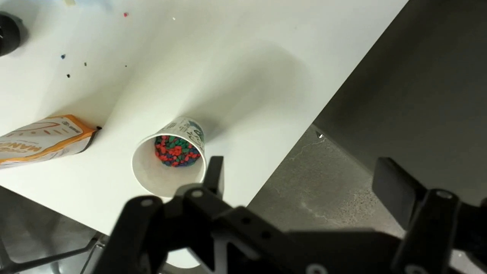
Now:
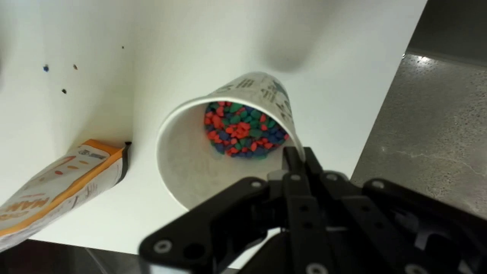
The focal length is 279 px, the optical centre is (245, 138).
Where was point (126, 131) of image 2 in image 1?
[100, 118]
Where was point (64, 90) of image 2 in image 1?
[68, 75]
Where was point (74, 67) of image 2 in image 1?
[85, 64]
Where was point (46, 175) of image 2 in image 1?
[37, 131]
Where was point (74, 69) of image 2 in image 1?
[84, 65]
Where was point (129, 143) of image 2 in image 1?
[100, 128]
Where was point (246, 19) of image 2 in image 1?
[212, 82]
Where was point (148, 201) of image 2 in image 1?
[93, 175]
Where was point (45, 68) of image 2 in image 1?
[62, 56]
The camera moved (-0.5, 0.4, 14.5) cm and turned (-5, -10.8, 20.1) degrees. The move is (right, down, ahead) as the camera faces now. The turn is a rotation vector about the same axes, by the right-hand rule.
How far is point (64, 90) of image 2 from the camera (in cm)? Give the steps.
In image 1: (68, 75)
Lens distortion: small
Without the rotation = (68, 75) rotated by (5, 10.8, -20.1) degrees = (119, 108)
Disparity in x = 119 − 64 = 55 px
Pixels from centre = 119 − 245 = -126 px
Depth = (focal length × move right − pixels from centre × move ahead) ÷ disparity = (279 × (-0.5) − (-126) × 14.5) ÷ 55 = (-139.5 − (-1827)) ÷ 55 = 1687.5 ÷ 55 = 30.7 cm
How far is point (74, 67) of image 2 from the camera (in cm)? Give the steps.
In image 1: (85, 64)
Lens distortion: small
Without the rotation = (85, 64) rotated by (5, 10.8, -20.1) degrees = (128, 93)
Disparity in x = 128 − 74 = 54 px
Pixels from centre = 128 − 245 = -117 px
Depth = (focal length × move right − pixels from centre × move ahead) ÷ disparity = (279 × (-0.5) − (-117) × 14.5) ÷ 54 = (-139.5 − (-1696.5)) ÷ 54 = 1557 ÷ 54 = 28.8 cm
